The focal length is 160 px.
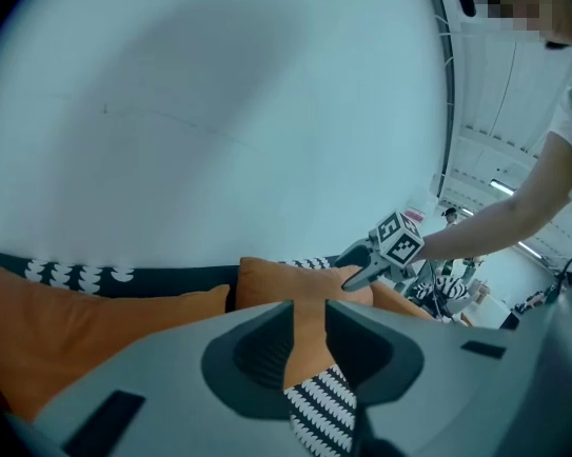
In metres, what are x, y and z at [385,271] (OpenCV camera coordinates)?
(0.198, 0.089, 0.279)

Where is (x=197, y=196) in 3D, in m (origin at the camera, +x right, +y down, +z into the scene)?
(-0.182, -0.064, 0.305)

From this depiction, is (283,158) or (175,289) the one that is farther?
(283,158)

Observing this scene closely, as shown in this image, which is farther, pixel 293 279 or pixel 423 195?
pixel 423 195

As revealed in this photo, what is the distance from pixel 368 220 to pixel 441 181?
14.964 feet

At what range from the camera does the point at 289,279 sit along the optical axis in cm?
37.2

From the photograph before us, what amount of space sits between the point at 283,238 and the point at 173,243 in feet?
1.017

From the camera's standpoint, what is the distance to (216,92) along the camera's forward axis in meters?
0.224

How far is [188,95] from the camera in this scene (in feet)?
0.666

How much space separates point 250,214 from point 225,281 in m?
0.180

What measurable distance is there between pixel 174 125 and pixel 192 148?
0.172 feet

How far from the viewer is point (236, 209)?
1.217 feet

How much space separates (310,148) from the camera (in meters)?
0.402

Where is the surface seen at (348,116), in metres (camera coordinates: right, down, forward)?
(0.189, -0.358, 0.412)

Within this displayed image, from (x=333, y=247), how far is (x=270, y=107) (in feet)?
2.135

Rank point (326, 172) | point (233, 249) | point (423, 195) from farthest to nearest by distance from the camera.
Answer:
1. point (423, 195)
2. point (326, 172)
3. point (233, 249)

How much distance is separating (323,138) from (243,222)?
0.325 m

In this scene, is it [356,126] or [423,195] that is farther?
[423,195]

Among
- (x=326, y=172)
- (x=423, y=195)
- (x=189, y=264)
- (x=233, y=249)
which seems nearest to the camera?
(x=189, y=264)

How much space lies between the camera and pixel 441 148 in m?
1.686

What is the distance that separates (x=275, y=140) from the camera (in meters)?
0.339

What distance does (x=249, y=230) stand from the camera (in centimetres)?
42.0

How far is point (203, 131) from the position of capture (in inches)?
9.90
